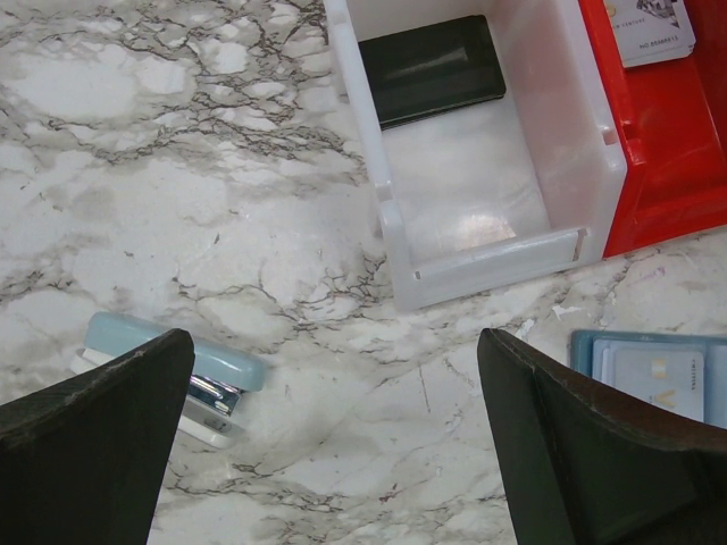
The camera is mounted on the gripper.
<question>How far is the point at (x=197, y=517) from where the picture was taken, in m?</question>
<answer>0.293 m</answer>
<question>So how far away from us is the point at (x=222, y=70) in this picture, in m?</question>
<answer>0.314 m</answer>
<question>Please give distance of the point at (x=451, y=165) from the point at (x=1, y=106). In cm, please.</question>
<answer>28.8 cm</answer>
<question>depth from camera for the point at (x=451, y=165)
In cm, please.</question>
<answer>31.0 cm</answer>
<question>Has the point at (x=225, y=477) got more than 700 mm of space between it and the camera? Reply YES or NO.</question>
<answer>NO</answer>
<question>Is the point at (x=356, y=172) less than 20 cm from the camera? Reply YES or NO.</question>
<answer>NO</answer>
